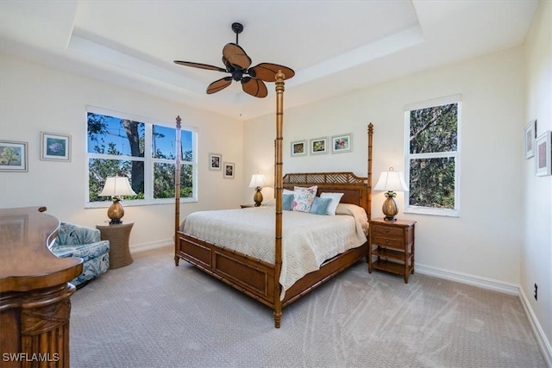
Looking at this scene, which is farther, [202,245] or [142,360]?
[202,245]

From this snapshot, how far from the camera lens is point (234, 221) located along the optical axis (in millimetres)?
2959

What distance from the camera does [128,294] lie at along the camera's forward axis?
2.71 metres

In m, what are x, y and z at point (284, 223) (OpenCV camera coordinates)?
(0.10, 0.47, 2.84)

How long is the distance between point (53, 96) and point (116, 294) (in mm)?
2950

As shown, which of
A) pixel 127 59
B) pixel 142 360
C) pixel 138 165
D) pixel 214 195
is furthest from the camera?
pixel 214 195

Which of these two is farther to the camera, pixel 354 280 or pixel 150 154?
pixel 150 154

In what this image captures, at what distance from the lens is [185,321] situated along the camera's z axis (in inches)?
87.2

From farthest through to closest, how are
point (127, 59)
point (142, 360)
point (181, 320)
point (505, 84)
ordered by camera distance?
point (127, 59) > point (505, 84) > point (181, 320) > point (142, 360)

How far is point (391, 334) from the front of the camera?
2.05m

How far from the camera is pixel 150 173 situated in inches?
181

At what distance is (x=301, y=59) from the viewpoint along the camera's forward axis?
360cm

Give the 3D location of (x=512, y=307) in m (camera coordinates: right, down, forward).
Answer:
(2.43, 1.27, 2.49)

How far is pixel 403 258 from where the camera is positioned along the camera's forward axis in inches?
127

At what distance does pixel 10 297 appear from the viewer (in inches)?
23.7

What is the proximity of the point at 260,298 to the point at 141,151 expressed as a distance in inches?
143

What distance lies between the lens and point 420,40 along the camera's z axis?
9.06 ft

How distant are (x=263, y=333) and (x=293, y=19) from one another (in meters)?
3.21

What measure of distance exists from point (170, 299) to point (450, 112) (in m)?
4.23

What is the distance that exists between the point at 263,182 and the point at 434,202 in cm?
315

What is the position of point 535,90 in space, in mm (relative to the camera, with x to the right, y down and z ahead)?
(2452, -889, 2293)

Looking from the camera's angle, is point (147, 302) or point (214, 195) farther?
point (214, 195)

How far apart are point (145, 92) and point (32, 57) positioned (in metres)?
1.45
